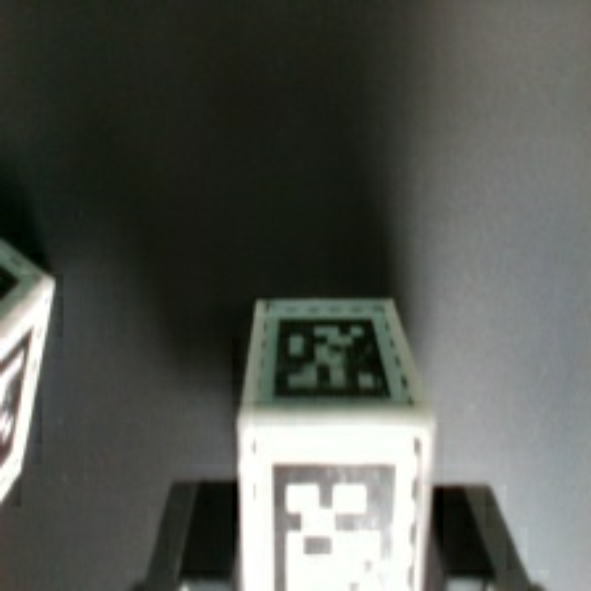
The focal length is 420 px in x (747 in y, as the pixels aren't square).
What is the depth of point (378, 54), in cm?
8.3
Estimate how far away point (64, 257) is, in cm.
8.9
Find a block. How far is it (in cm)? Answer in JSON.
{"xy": [336, 426], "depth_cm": 6.1}
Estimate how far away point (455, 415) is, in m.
0.097
